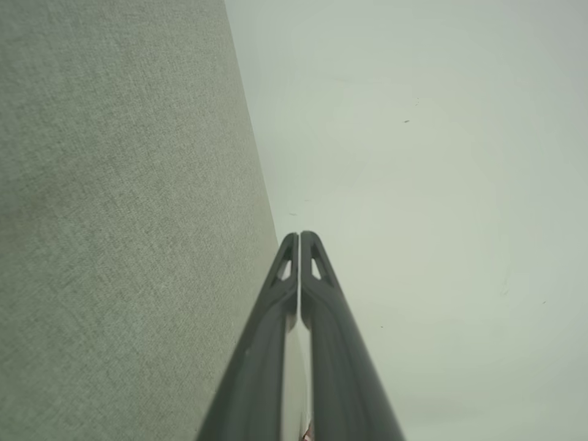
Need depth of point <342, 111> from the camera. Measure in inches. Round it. I'd say 19 in.
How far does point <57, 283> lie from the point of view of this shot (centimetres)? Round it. It's about 13 cm away.
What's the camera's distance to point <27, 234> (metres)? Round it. Roughly 0.12 m from the viewpoint.
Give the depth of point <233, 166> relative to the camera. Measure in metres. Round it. Estimated at 0.35 m.
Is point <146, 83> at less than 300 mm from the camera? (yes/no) yes
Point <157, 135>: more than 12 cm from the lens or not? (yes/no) yes
